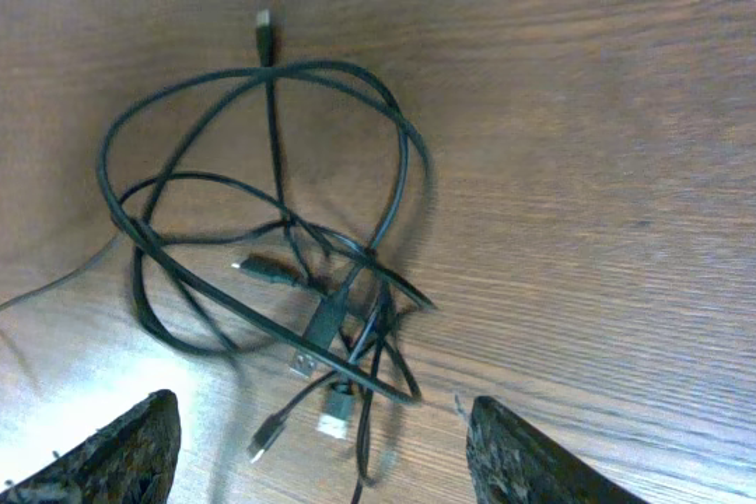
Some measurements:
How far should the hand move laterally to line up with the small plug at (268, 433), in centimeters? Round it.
Left: 4 cm

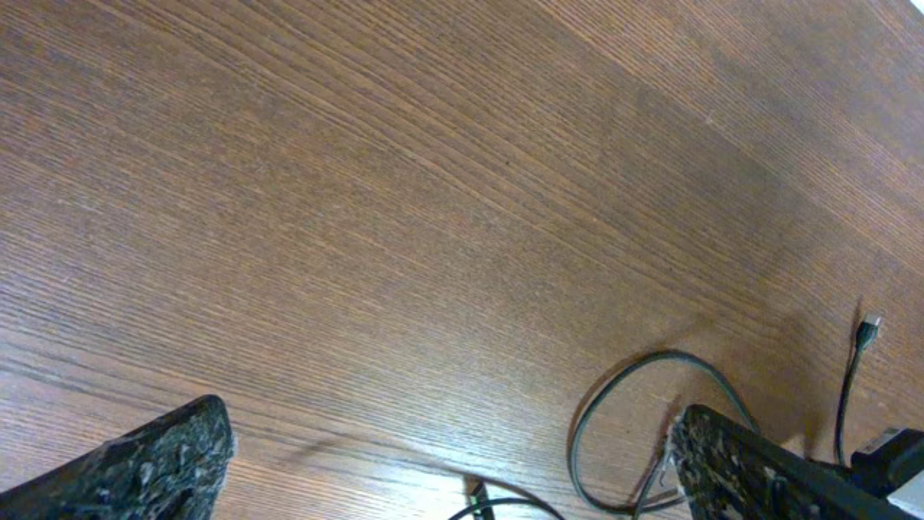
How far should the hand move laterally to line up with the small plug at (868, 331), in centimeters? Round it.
Right: 31 cm

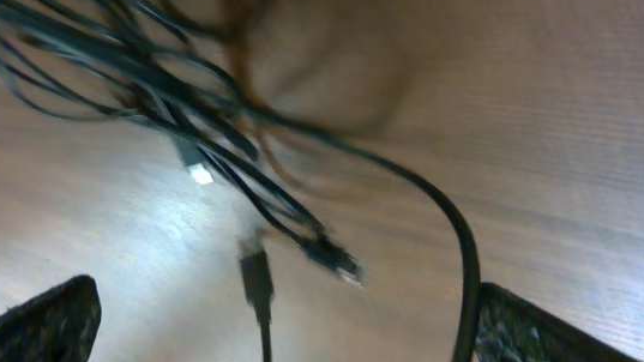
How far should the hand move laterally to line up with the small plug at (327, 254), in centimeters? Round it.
Right: 2 cm

